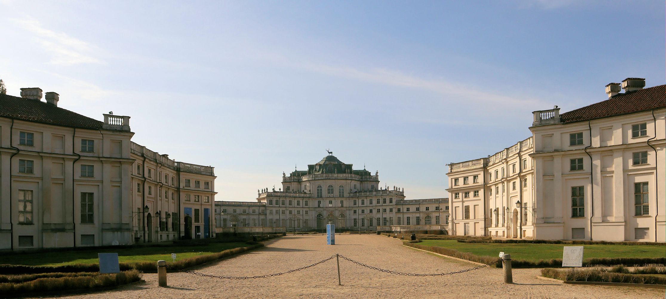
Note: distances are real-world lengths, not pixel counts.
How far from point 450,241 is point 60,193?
33.8 metres

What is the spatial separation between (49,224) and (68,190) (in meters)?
2.91

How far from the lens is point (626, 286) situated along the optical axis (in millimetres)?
18469

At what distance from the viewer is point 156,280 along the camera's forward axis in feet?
71.4

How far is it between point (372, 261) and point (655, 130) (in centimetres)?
2528

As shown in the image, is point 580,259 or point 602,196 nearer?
point 580,259

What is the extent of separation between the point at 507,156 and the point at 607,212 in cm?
1682

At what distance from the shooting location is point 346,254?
125 ft

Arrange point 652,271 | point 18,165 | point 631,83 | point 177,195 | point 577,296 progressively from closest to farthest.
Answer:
point 577,296, point 652,271, point 18,165, point 631,83, point 177,195

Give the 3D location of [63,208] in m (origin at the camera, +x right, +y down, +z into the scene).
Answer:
(-20.09, 4.39, 42.97)

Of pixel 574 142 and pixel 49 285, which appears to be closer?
pixel 49 285

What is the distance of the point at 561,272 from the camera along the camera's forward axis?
66.9 ft

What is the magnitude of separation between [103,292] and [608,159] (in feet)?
129

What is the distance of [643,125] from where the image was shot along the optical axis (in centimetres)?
4297

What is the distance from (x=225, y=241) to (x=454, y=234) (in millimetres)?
32620

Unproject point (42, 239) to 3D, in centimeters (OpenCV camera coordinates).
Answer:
(-2062, 634, 4094)

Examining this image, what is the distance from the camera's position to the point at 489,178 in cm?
7038

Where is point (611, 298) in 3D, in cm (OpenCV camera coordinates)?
(777, 416, 1611)

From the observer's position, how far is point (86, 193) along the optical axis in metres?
44.6

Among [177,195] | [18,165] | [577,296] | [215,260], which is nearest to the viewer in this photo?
[577,296]

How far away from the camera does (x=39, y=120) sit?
4169 cm

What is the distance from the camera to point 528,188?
172ft
